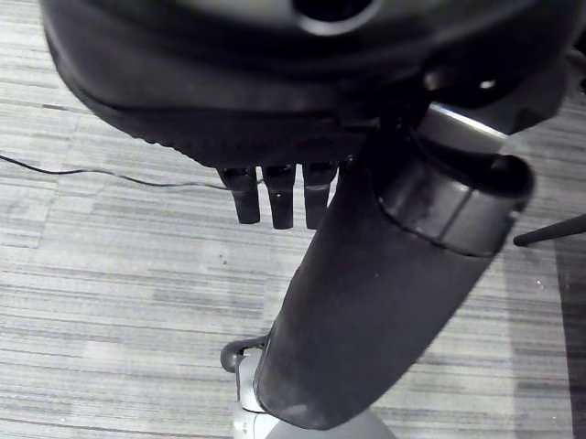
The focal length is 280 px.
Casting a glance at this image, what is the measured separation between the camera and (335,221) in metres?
0.066

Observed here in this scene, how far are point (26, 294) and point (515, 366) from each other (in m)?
1.110

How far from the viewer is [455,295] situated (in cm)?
6.1

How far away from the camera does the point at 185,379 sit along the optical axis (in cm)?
56.4

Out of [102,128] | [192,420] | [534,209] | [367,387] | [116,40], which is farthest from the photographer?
[534,209]

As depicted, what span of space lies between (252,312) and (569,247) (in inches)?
34.82

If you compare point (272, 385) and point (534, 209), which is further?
point (534, 209)

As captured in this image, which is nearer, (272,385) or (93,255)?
(272,385)

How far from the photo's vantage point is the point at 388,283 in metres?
0.060

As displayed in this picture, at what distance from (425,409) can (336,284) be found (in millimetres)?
724

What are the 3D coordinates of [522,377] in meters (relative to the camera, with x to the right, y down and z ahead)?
(0.529, 0.359, 0.668)

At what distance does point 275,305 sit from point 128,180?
444 mm

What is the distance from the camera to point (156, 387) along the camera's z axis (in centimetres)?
55.3

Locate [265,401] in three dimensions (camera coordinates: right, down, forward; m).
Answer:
(-0.017, 0.070, 0.113)

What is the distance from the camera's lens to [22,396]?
0.515m

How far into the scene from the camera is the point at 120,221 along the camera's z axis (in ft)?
2.019

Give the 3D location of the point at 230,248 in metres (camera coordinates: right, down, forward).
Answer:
(-0.174, 0.041, 0.636)

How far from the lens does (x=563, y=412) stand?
2.168 ft

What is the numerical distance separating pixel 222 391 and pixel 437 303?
630 mm

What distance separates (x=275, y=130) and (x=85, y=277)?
27.65 inches

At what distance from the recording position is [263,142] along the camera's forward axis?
0.218 feet

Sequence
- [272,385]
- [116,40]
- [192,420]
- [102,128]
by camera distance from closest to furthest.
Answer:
[116,40] < [272,385] < [192,420] < [102,128]

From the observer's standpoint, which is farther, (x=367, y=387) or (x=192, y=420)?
(x=192, y=420)
